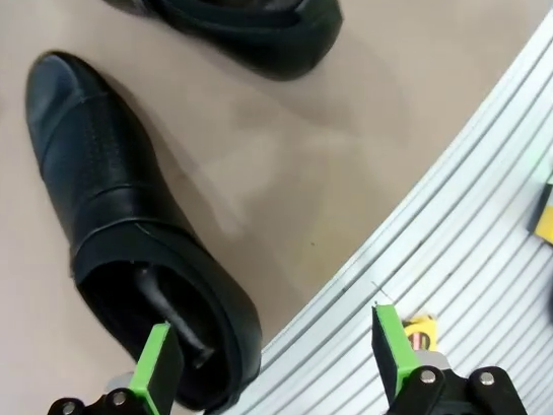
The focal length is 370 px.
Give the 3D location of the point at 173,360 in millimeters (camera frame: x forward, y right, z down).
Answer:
(125, -38, 57)

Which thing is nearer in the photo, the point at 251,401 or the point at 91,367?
the point at 91,367

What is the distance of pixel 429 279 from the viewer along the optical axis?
421 millimetres

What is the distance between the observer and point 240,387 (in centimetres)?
18.9

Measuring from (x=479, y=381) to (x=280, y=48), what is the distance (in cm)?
17.7

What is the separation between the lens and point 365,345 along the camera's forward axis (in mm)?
431

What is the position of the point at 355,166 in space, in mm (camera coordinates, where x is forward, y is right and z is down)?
(262, 57, -30)

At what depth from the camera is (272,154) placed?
259 mm

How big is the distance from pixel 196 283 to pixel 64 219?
0.334 ft

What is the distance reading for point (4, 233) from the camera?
0.256 metres

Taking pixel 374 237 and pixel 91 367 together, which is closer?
pixel 91 367

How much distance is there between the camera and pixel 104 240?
16.6 centimetres

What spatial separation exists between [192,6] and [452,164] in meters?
0.347

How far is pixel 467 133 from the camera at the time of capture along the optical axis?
39.9 cm

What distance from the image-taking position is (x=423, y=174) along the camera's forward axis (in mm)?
265

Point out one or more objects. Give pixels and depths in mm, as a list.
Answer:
- table (278, 174): 261 mm

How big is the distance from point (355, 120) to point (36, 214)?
26.1 centimetres

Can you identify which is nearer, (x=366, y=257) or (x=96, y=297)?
(x=96, y=297)
